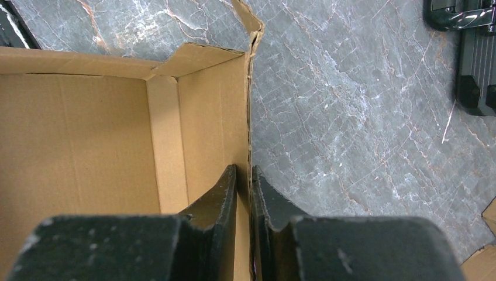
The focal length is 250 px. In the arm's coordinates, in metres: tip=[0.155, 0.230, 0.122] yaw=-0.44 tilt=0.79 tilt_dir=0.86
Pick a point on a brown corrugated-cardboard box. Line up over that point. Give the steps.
Brown corrugated-cardboard box: at (124, 129)
Going straight down, the gripper lands at: (216, 143)
Gap right in the picture ≈ -0.081 m
Gap up in the picture ≈ 0.018 m
Picture right, in the arm's axes = (cos(yaw), sin(yaw)) = (cos(-0.44), sin(-0.44)) = (0.905, -0.426)
Picture up, in the arm's axes = (-sin(yaw), cos(yaw)) = (0.426, 0.905)
Move = gap right * picture right + gap up * picture up = -0.081 * (0.905, -0.426) + 0.018 * (0.426, 0.905) = (-0.066, 0.051) m
New position = tip + move = (0.155, 0.230) + (-0.066, 0.051) = (0.089, 0.281) m
Distance to move = sqrt((-0.066)^2 + 0.051^2) = 0.083 m
Lined up to begin with (within 0.02 m)? 0.083 >= 0.02, so no
